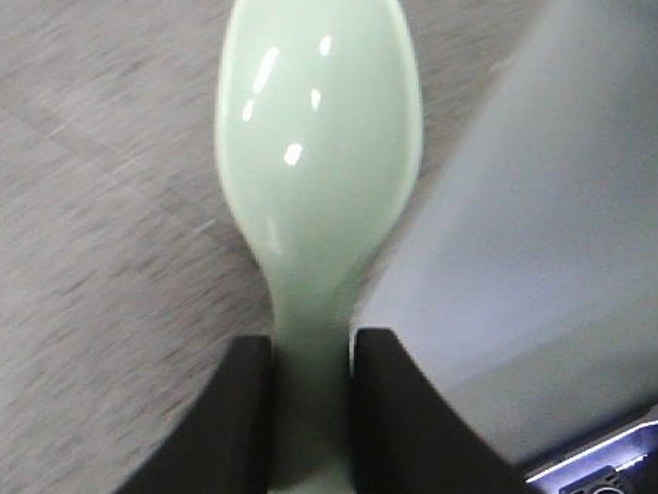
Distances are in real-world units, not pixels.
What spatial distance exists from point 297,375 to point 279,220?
2.3cm

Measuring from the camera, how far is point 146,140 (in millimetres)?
256

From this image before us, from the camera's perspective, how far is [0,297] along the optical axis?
24.8 cm

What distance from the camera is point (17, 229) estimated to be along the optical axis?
0.252 metres

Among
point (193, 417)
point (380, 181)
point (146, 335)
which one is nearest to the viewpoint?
point (193, 417)

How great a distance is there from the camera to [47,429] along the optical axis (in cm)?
24.0

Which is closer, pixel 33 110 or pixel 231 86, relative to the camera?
pixel 231 86

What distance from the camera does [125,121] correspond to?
0.258 m

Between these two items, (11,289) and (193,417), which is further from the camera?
(11,289)

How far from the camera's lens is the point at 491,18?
26.8 centimetres

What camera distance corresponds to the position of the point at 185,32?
0.866 feet

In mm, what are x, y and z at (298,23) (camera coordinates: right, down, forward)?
(-4, -33, 109)

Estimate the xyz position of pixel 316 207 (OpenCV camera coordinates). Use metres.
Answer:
(-0.002, -0.006, 0.112)

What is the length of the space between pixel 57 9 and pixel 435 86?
0.462ft

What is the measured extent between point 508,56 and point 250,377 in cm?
20.5

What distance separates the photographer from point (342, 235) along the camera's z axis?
0.112m

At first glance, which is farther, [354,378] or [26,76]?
[26,76]

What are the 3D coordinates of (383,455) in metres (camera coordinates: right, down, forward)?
(0.006, 0.025, 0.091)

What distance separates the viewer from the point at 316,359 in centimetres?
11.2

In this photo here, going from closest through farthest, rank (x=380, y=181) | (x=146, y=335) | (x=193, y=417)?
(x=193, y=417), (x=380, y=181), (x=146, y=335)

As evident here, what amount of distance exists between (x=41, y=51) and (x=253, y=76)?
185 millimetres
